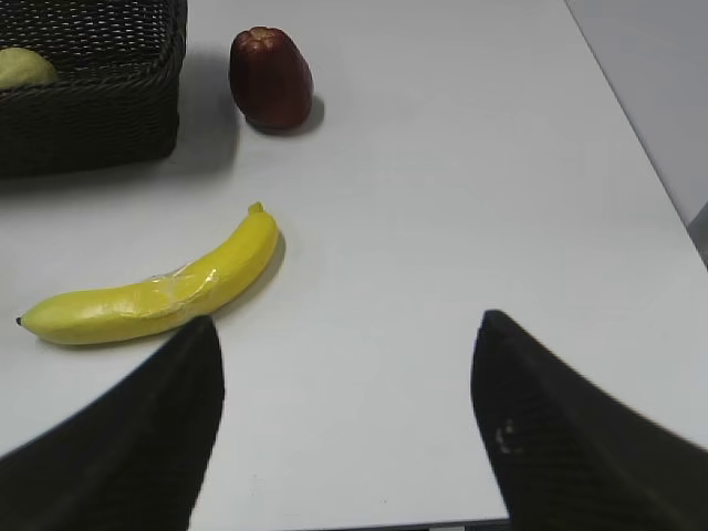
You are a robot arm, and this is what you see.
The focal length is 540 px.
How far are the point at [626, 309] and the basket @ [101, 116] from each other? Roughly is fine. Write numbers in words. -> Four hundred eighteen millimetres.
How far are the dark red fruit @ [270, 77] and the point at [77, 291] from each other? Roughly is fine. Write numbers in words. -> Two hundred thirty-six millimetres.
How far are the banana @ [154, 293] and the point at [648, 151] from each other? Roughly is fine. Write numbers in words. -> Four hundred nineteen millimetres.
How far are the point at [612, 114] and the point at [451, 408] from each other? Roughly is fine. Write numbers in words. -> Three hundred twenty-seven millimetres.
How far are the point at [343, 430] and the point at [516, 185] from each other? Roughly is fine. Write numbers in words. -> Two hundred forty-seven millimetres.
